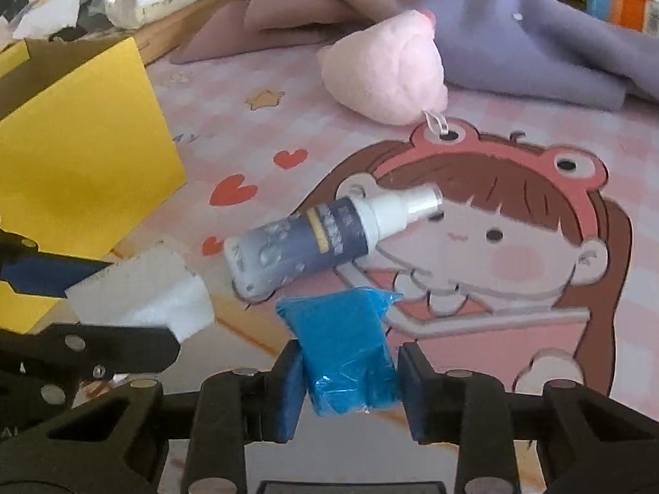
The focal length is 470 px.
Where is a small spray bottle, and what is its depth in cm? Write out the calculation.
Pixel: (328, 235)
Endpoints: (231, 272), (442, 197)
Apparent size = sqrt((442 - 231)^2 + (272 - 197)^2) = 224 px
Real size ≈ 11.9 cm
Depth = focal length * real size / apparent size = 470 * 11.9 / 224 = 25.0 cm
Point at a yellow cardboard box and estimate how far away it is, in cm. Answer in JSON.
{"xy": [56, 139], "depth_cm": 23.0}
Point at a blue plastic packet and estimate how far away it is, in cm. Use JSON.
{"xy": [339, 329], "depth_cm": 13.5}
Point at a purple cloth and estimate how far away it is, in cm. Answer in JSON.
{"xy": [510, 39], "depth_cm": 32.6}
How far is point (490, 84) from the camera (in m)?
0.35
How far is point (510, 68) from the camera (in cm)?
33.2
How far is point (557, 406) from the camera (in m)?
0.08
